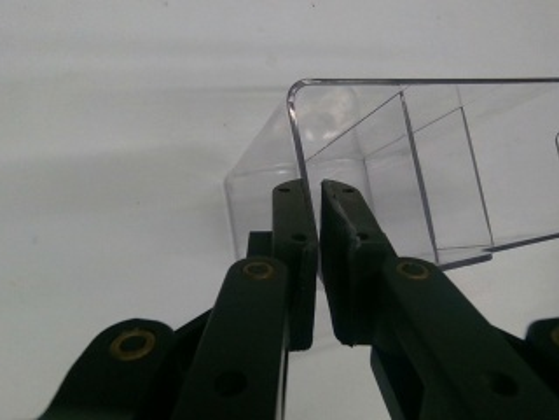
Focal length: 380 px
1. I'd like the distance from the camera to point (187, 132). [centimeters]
19.8
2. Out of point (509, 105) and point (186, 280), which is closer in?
point (509, 105)
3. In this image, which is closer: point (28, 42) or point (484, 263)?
point (28, 42)
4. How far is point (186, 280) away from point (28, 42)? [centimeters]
13.6
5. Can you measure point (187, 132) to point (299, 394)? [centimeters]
14.8
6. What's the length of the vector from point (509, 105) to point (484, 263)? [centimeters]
12.5
